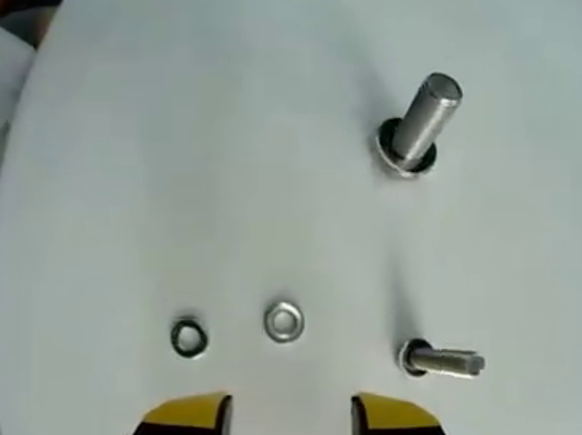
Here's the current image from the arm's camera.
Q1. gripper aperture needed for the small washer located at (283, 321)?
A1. approximately 19 mm

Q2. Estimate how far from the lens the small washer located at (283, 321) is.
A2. approximately 158 mm

